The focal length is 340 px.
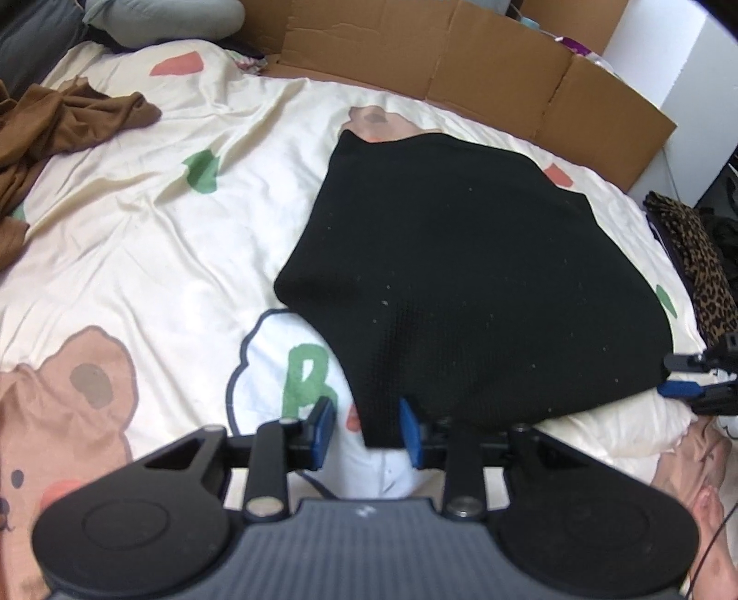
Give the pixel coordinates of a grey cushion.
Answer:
(161, 18)

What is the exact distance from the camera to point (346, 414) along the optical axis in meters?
0.16

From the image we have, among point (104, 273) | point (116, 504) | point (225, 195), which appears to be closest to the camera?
point (116, 504)

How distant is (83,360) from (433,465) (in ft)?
0.61

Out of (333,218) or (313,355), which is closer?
(313,355)

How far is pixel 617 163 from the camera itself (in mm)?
465

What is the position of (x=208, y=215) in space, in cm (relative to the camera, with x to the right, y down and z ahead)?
(-11.6, -7.4, 21.9)

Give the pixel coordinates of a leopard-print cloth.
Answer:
(692, 249)

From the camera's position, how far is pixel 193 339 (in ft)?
0.55

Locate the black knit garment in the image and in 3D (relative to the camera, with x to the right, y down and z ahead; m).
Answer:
(461,286), at (0.057, -0.018, 0.198)

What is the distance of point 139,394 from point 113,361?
2.8 cm

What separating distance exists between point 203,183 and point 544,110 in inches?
22.14

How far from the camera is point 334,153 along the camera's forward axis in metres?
0.27

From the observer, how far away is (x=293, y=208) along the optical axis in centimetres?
24.1

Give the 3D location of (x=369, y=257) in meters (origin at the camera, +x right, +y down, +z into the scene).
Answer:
(0.001, -0.035, 0.197)

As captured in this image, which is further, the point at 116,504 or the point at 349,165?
the point at 349,165

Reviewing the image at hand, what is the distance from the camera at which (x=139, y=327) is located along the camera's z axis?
0.16 metres

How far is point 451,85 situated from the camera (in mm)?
488

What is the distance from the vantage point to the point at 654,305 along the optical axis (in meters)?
0.25

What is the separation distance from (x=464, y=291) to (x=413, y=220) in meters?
0.06

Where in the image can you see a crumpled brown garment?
(60, 124)

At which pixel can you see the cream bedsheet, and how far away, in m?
[152,258], 0.188 m
